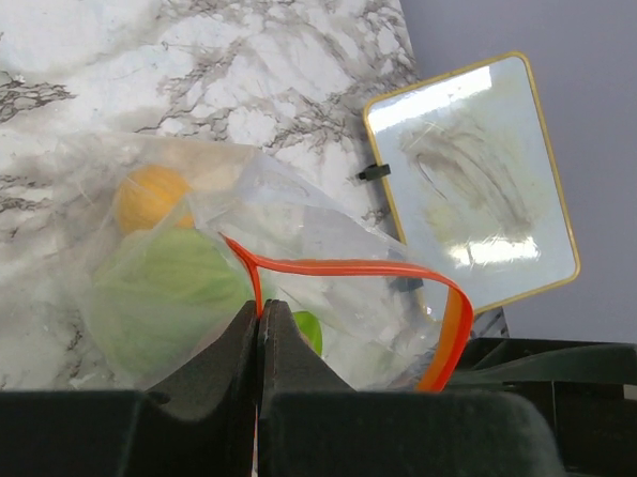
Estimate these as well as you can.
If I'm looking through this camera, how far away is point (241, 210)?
434 mm
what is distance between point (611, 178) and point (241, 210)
534 mm
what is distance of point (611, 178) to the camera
668 mm
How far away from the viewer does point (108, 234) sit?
338 mm
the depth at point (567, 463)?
272 mm
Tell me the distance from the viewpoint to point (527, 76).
579 mm
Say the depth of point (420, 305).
628 mm
